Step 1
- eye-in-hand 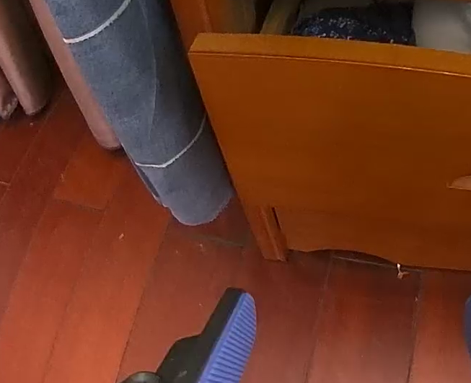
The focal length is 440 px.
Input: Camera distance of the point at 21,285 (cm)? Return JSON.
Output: {"estimate_cm": 64.1}
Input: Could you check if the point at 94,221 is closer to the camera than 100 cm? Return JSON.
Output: {"estimate": true}
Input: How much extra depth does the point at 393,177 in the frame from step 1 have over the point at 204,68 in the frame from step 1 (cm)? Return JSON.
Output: {"estimate_cm": 4.0}
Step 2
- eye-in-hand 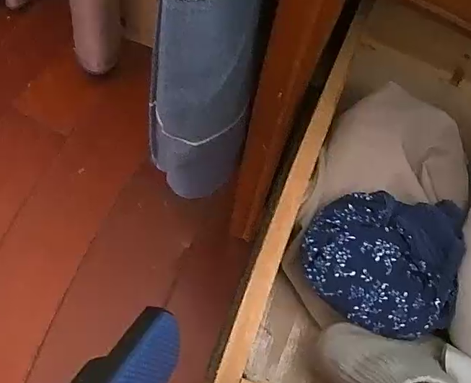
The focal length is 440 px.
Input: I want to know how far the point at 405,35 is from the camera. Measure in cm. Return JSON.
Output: {"estimate_cm": 33.6}
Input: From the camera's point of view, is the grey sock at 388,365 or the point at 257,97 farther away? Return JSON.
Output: {"estimate": "point at 257,97"}
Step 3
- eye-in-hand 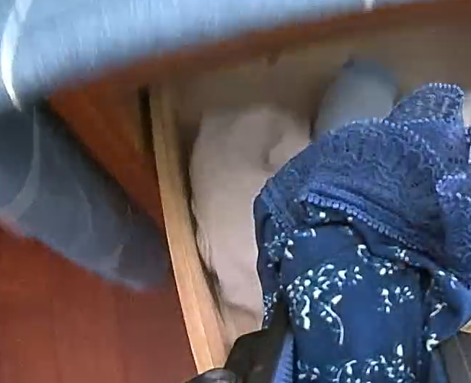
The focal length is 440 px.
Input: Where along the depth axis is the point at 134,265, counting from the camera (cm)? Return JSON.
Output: {"estimate_cm": 40.5}
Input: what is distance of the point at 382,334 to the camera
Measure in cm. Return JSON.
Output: {"estimate_cm": 8.5}
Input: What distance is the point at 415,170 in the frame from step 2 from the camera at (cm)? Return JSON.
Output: {"estimate_cm": 25.8}
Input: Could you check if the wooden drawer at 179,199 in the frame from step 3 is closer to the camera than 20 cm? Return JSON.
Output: {"estimate": false}
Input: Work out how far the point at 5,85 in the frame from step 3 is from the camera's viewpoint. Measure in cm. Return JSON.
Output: {"estimate_cm": 14.3}
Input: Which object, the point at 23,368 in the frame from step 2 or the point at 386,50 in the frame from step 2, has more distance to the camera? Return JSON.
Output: {"estimate": "point at 23,368 in the frame from step 2"}
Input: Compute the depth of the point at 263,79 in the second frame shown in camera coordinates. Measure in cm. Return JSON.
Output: {"estimate_cm": 28.4}
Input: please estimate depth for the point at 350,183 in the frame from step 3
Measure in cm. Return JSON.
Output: {"estimate_cm": 9.9}
